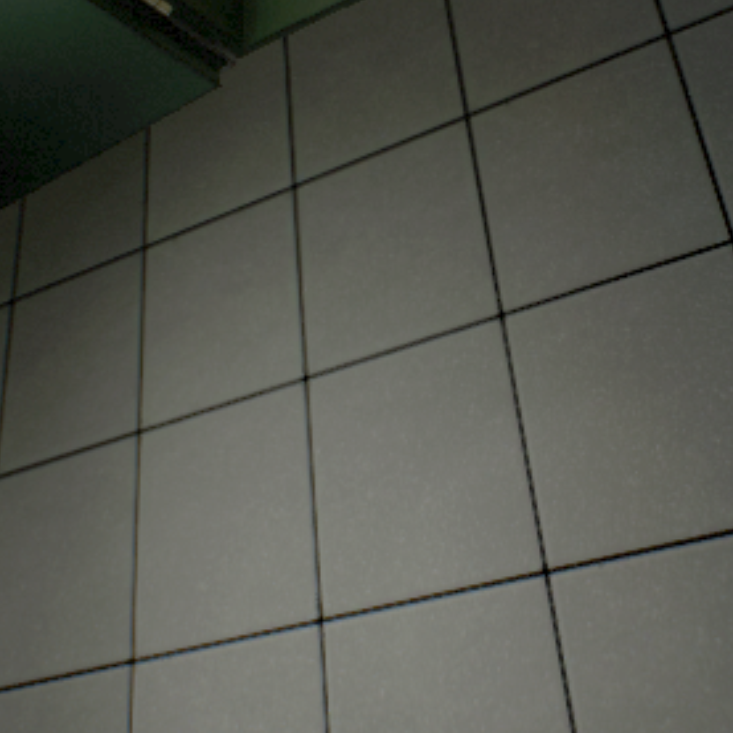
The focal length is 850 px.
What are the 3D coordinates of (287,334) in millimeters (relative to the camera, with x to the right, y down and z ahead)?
(-174, -90, 2088)

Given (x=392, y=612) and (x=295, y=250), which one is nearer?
(x=392, y=612)

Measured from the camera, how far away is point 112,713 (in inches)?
84.4

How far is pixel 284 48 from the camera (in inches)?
90.8

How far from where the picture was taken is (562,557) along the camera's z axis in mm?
1613

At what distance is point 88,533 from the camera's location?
2305mm

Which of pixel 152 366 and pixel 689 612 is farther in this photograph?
pixel 152 366

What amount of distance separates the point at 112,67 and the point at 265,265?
67 cm

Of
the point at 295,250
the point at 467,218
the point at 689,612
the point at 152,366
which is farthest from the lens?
the point at 152,366

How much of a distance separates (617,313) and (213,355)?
3.40 feet

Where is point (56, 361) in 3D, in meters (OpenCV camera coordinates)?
(-0.81, -0.04, 2.52)

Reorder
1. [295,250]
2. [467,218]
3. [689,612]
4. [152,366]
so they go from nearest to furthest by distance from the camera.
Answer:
[689,612]
[467,218]
[295,250]
[152,366]

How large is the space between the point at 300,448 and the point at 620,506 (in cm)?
74

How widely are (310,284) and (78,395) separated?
75 cm

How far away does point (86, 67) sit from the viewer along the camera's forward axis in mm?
2226

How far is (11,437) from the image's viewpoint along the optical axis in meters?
2.55

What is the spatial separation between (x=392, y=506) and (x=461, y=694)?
365 mm

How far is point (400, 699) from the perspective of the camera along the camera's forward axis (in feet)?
5.75

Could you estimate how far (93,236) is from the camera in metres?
2.56

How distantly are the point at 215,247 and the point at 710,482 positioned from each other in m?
1.38

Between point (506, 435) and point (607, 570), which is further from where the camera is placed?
point (506, 435)

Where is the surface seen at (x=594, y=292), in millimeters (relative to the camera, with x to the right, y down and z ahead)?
(460, -149, 1661)

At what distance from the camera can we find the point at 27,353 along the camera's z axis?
8.52 ft
